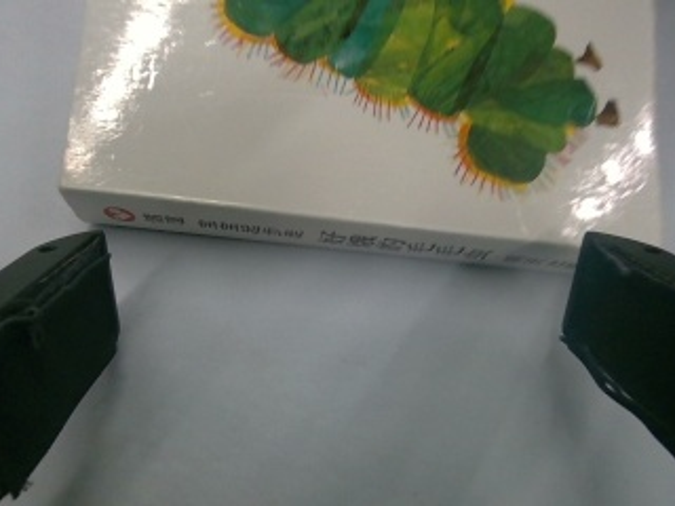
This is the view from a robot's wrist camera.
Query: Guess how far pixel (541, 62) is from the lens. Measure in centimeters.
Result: 11.1 centimeters
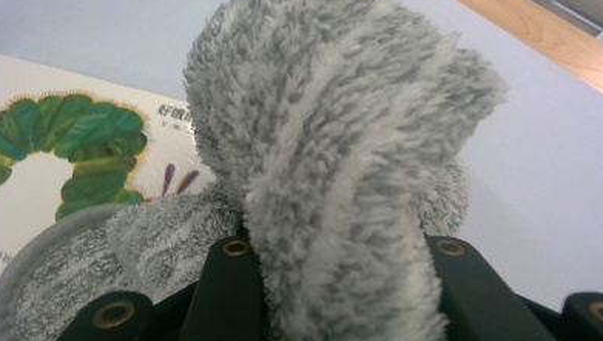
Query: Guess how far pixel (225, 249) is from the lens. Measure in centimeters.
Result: 7.8 centimeters
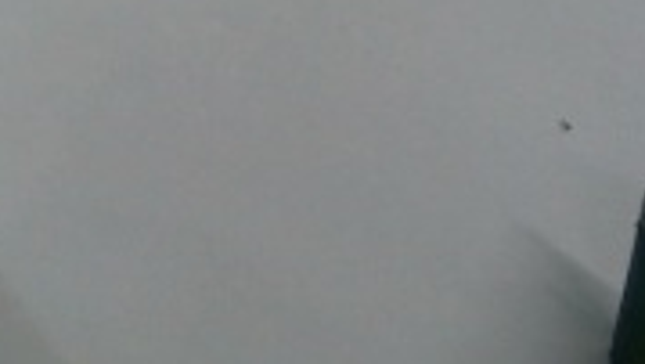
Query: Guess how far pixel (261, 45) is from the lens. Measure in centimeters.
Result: 11.7 centimeters
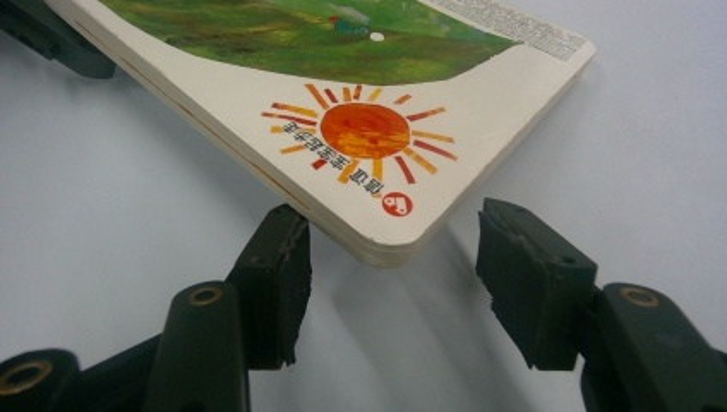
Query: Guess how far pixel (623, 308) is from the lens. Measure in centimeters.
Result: 6.1 centimeters
